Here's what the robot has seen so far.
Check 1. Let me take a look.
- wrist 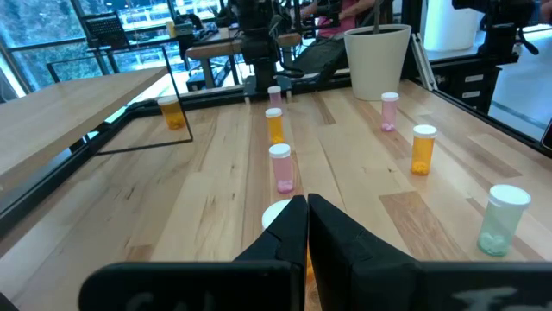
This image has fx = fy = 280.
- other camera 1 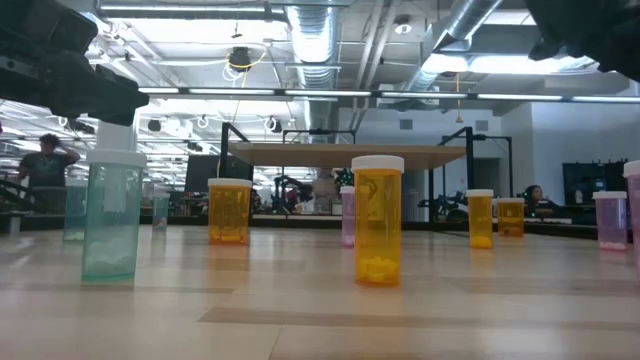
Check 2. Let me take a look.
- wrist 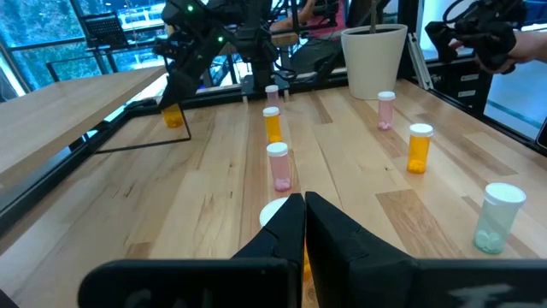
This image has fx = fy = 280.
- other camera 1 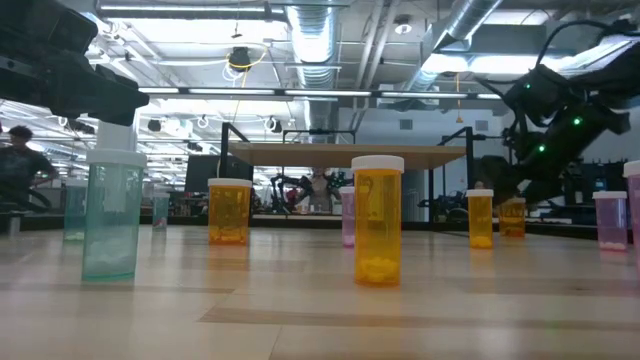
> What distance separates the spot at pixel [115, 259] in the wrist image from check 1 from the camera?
Roughly 30.3 cm.
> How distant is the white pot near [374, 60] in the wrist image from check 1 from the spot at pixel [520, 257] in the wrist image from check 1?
Roughly 43.5 cm.
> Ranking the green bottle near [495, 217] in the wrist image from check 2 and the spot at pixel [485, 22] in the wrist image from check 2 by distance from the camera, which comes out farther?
The spot at pixel [485, 22] in the wrist image from check 2.
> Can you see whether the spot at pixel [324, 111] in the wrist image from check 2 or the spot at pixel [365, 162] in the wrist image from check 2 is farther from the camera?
The spot at pixel [324, 111] in the wrist image from check 2.
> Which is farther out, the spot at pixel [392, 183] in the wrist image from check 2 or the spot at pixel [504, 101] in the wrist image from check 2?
The spot at pixel [504, 101] in the wrist image from check 2.
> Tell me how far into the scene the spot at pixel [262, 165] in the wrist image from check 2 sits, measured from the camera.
Roughly 43.2 cm.
